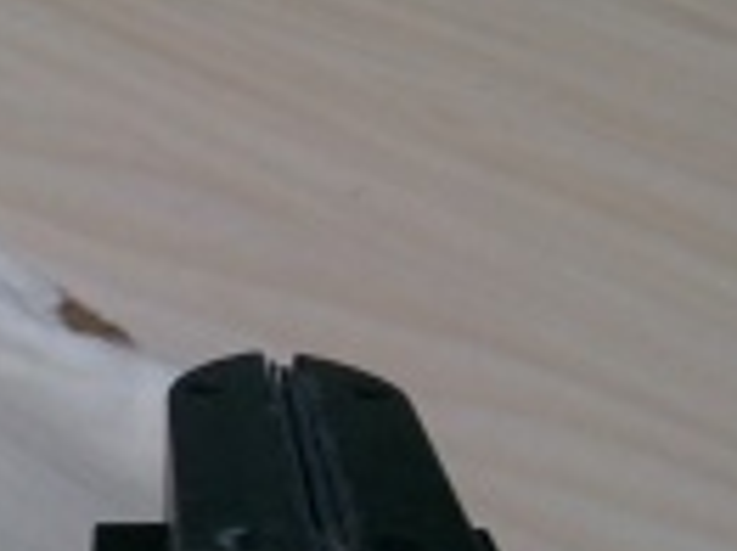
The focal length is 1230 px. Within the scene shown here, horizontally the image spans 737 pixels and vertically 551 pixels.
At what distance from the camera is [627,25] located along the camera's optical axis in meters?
0.307

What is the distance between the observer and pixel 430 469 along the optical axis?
88 millimetres

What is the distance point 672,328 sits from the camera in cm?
23.9

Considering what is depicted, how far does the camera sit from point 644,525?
8.16 inches

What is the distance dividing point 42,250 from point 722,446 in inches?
5.18

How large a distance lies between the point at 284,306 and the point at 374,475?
0.150 meters

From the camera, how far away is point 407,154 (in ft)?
0.885

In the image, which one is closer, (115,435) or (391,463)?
(391,463)

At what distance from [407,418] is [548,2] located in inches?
9.13

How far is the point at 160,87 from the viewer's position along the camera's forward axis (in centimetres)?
28.1

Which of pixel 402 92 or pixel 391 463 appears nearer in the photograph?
pixel 391 463

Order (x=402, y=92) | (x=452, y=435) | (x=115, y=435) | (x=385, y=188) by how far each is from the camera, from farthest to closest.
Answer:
(x=402, y=92)
(x=385, y=188)
(x=452, y=435)
(x=115, y=435)

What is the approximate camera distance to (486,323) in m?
0.236

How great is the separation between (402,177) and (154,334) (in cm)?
6.6

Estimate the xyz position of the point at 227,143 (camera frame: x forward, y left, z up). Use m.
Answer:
(0.268, 0.031, 0.029)

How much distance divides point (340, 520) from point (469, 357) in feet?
0.490

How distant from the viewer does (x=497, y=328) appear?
23.6cm

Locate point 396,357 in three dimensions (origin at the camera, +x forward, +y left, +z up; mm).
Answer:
(229, -4, -15)

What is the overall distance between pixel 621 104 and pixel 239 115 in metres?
0.084

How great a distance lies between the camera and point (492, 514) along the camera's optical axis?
206 mm

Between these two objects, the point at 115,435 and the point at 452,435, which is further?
the point at 452,435

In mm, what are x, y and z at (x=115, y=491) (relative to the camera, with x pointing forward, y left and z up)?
(110, 23, -20)

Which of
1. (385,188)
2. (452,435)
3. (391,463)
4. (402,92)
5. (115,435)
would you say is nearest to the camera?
(391,463)
